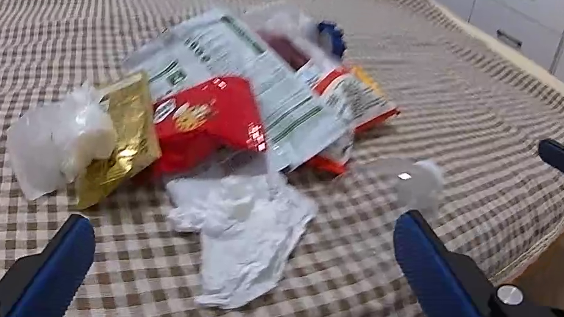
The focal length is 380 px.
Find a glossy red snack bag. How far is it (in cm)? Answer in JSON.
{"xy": [210, 128], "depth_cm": 22.8}
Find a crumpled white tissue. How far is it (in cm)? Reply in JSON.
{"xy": [247, 238], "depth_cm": 19.1}
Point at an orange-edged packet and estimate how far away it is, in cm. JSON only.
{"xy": [353, 98], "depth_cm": 29.5}
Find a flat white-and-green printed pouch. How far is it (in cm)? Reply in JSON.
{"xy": [247, 80], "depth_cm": 27.8}
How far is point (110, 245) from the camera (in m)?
0.186
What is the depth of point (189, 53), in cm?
30.7
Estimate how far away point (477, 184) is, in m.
0.280
